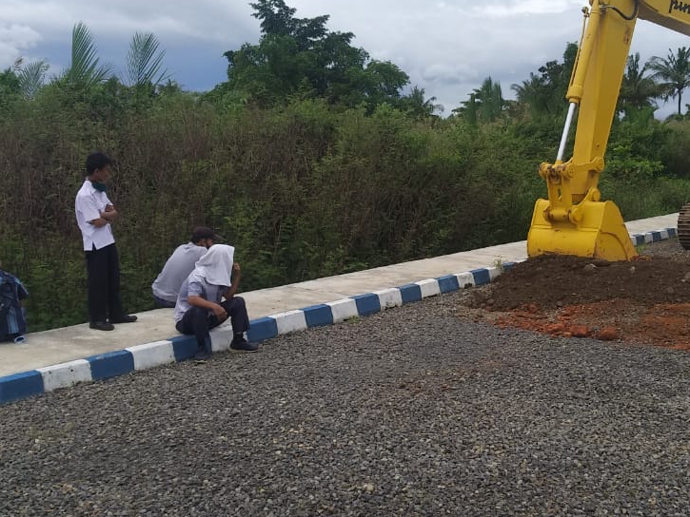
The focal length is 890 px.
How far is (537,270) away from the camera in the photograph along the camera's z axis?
1001 cm

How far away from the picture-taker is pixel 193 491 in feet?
14.9

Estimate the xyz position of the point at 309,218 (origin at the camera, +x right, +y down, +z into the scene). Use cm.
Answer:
(-49, -58, 1271)

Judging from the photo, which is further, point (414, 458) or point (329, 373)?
point (329, 373)

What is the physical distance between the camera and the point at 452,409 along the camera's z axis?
5.69 meters

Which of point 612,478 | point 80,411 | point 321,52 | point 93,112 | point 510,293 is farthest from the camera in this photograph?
point 321,52

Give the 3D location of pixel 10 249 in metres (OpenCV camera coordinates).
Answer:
(-3.65, -0.11, 10.23)

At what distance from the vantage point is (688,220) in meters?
13.2

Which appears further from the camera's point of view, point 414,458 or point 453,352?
point 453,352

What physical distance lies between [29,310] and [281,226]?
12.9 feet

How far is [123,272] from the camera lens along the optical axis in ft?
34.2

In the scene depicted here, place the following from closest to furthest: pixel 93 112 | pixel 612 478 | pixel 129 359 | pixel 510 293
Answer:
pixel 612 478
pixel 129 359
pixel 510 293
pixel 93 112

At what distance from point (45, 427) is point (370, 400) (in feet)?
6.67

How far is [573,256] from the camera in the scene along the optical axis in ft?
33.4

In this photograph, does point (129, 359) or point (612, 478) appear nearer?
point (612, 478)

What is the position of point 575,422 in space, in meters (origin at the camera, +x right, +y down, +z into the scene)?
(1.41, 1.00, 5.35)

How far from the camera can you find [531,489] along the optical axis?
4.34 meters

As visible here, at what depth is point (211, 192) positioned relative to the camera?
1251 cm

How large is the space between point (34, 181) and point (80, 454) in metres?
7.49

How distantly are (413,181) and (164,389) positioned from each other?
8.29 m

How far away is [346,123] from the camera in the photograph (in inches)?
565

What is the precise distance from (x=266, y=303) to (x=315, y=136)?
5556 mm

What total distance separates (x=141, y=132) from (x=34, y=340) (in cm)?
594
